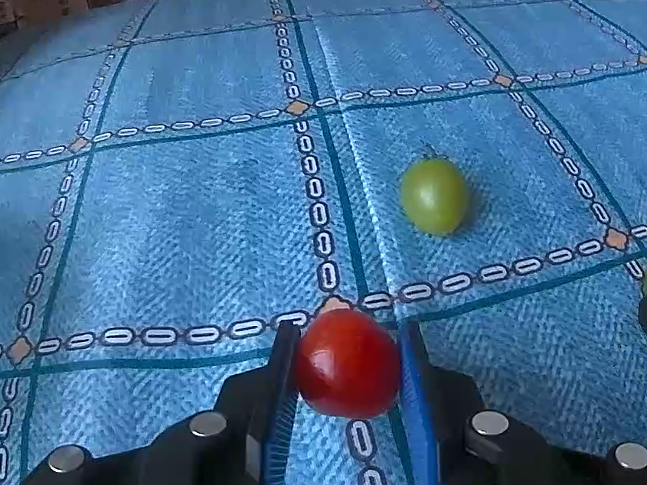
Query: how wide the green tomato located at (434, 197) is?
A: 0.050 m
B: 0.029 m
Result: B: 0.029 m
Query: Which would the camera see as farther away: the blue cloth or the red tomato located at (345, 364)?
A: the blue cloth
B: the red tomato
Result: A: the blue cloth
Query: From where this photo was taken, how far away is the green tomato located at (434, 197)?
A: 0.038 m
B: 0.177 m
C: 0.384 m
D: 0.082 m
Result: B: 0.177 m
Query: Between the green tomato located at (434, 197) and the red tomato located at (345, 364), what's the distance?
A: 0.091 m
B: 0.045 m
C: 0.022 m
D: 0.182 m
Result: A: 0.091 m
